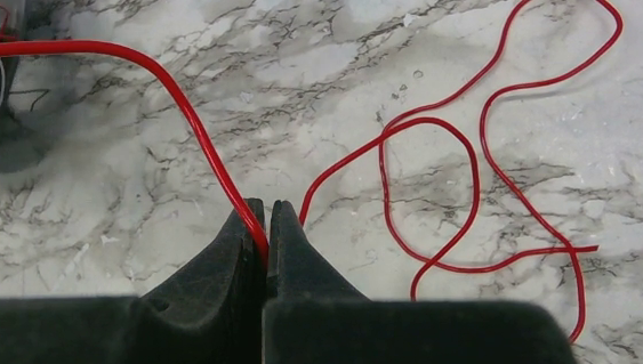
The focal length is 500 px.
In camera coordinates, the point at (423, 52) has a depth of 0.306 meters.
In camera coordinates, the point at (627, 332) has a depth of 0.255 meters.
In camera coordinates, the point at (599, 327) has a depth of 0.259 meters.
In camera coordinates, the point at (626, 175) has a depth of 0.262 meters.
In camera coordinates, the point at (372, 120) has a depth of 0.313 meters.
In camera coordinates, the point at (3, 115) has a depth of 0.444 meters.
